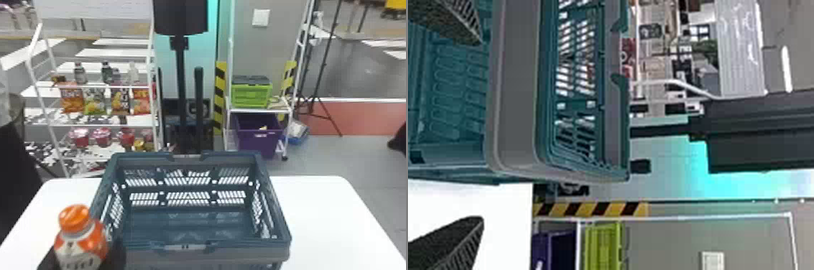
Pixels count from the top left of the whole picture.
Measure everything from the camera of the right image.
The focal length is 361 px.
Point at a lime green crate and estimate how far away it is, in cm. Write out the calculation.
Pixel: (599, 256)
Edges: (582, 255), (624, 255)
Apparent size = 624 - 582 = 42 px
Real size ≈ 23.0 cm
Depth = focal length * real size / apparent size = 361 * 23.0 / 42 = 197.7 cm
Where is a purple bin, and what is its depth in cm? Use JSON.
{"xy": [556, 269], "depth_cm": 194.9}
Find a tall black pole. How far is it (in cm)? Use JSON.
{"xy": [796, 120], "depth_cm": 141.4}
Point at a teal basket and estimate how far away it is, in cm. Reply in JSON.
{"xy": [519, 73], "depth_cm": 30.6}
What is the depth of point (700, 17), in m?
6.942
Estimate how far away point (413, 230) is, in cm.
44.8
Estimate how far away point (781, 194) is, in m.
2.089
